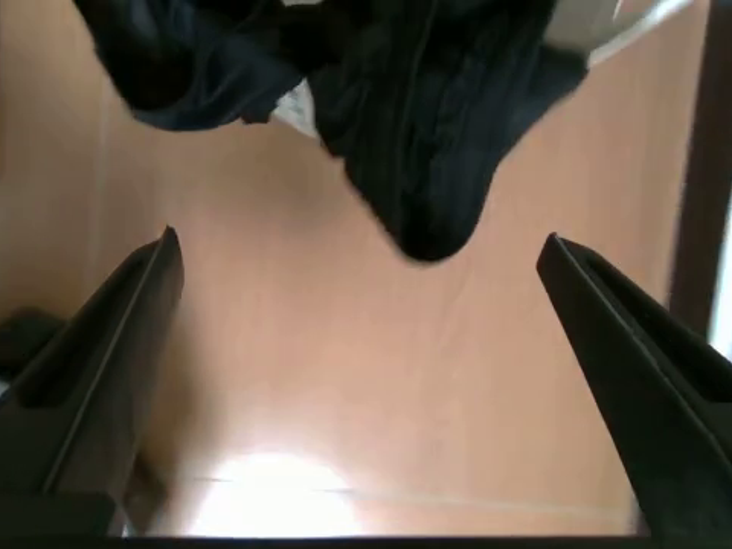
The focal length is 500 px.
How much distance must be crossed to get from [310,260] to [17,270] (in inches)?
16.20

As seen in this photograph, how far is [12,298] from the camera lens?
65.4cm

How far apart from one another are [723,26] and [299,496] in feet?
2.82

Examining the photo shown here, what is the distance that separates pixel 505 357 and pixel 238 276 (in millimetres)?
397

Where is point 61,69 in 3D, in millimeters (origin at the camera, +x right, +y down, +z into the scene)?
(-420, -284, 648)

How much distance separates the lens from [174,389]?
686 millimetres

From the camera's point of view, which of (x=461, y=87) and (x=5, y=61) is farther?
(x=5, y=61)

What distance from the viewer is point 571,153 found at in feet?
2.37

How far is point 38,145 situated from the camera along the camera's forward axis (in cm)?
64.9

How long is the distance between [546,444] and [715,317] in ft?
0.91

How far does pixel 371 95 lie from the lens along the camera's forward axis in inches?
13.48

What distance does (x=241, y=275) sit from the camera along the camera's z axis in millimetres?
685

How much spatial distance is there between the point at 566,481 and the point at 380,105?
650 mm

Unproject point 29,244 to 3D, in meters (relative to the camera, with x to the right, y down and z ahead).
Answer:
(-0.470, -0.042, 0.653)

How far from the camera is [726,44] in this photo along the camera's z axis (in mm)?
684

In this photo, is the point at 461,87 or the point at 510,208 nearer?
the point at 461,87

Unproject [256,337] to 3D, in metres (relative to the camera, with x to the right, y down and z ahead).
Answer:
(-0.155, 0.089, 0.693)

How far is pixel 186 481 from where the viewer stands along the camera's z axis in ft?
2.28

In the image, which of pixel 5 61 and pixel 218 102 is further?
pixel 5 61

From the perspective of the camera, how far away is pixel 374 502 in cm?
72.4

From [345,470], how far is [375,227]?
0.35 m
